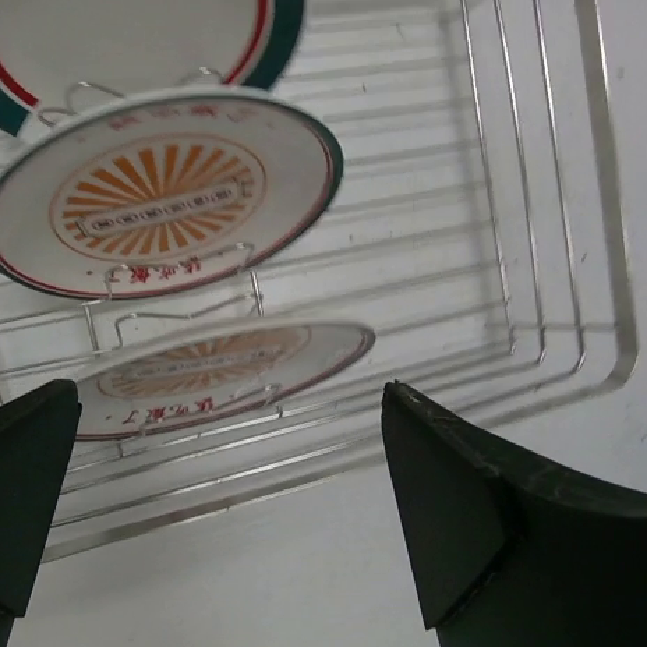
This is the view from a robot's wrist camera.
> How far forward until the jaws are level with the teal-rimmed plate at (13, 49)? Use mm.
Around 191 mm forward.
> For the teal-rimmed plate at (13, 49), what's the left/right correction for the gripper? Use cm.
My estimate is 10.9 cm left.
